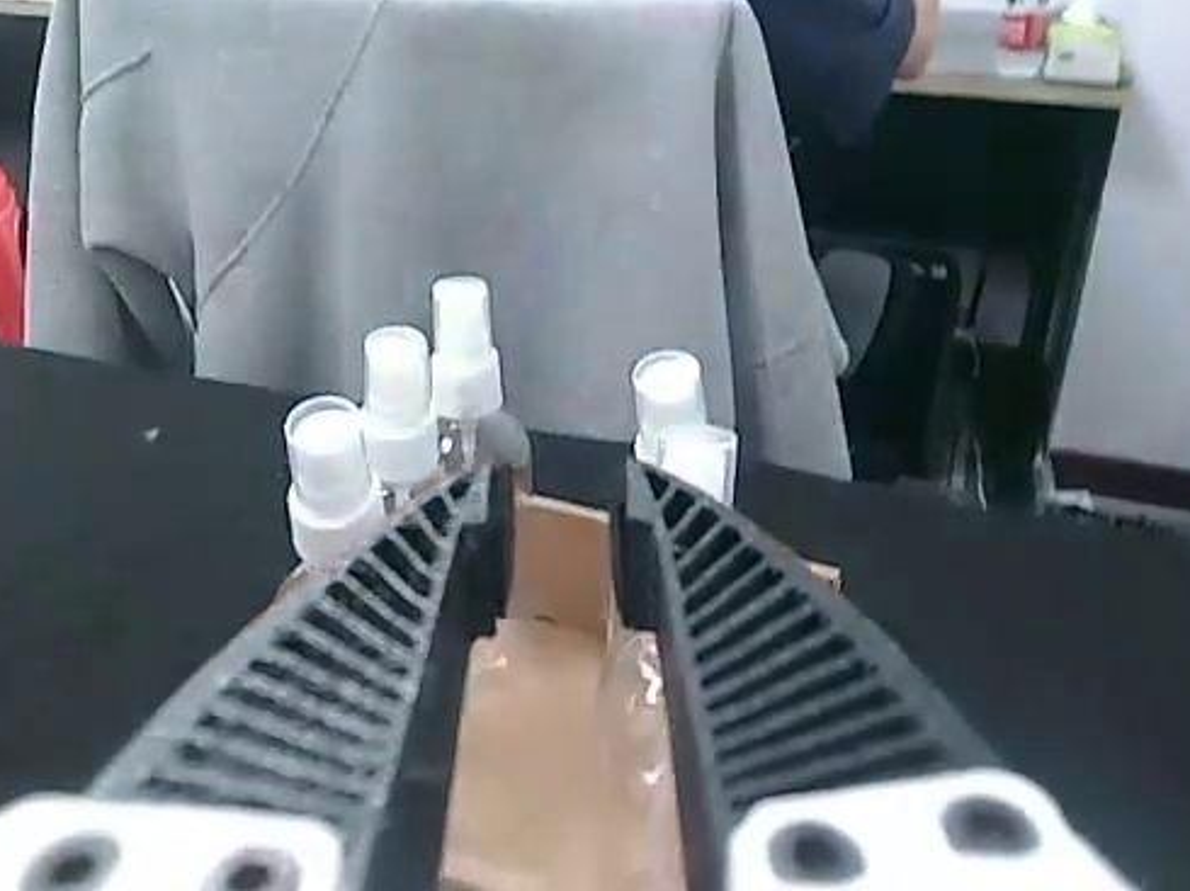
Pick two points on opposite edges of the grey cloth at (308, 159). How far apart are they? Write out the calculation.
Actual size ≈ 47.1 cm
Edges: (36, 117), (804, 238)
Apparent size = sqrt((804 - 36)^2 + (238 - 117)^2) = 777 px
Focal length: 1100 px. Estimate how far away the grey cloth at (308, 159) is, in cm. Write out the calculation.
Distance from the camera = focal length * actual size / apparent size = 1100 * 47.1 / 777 = 66.7 cm
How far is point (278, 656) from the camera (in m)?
0.091
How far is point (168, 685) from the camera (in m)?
0.373
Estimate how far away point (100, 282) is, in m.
0.706
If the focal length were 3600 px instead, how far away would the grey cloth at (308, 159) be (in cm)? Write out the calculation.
Distance from the camera = focal length * actual size / apparent size = 3600 * 47.1 / 777 = 218.2 cm
